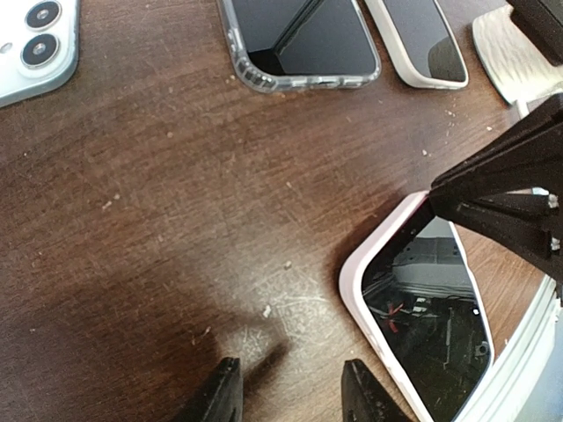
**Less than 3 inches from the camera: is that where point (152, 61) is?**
no

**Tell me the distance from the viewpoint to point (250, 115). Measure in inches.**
4.4

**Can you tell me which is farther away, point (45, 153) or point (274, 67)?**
point (274, 67)

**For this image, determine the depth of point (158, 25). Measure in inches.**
3.8

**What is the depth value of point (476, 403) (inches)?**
6.9

